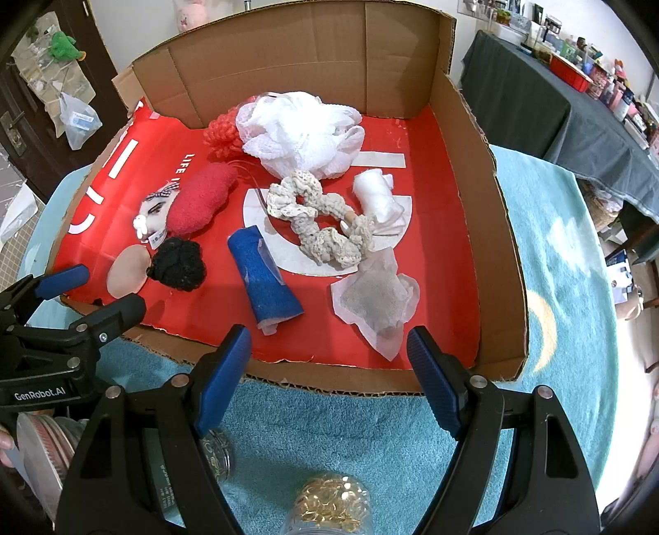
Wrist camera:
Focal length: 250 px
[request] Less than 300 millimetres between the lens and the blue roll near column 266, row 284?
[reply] Yes
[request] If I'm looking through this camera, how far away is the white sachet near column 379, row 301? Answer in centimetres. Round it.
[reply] 14
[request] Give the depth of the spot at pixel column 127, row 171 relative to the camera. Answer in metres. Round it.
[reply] 0.21
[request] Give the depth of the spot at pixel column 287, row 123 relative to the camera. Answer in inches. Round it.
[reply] 6
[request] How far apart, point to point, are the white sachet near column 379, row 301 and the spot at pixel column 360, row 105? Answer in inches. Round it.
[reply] 8
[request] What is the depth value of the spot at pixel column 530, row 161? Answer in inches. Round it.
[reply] 9
